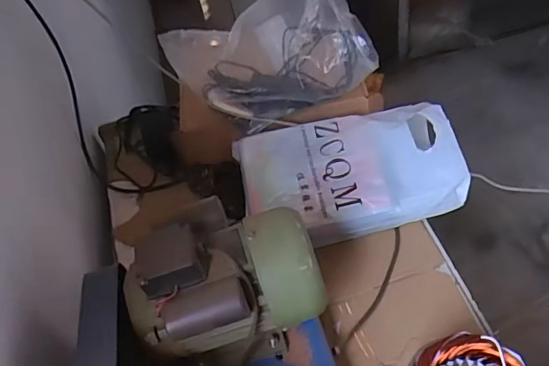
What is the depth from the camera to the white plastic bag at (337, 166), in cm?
82.1
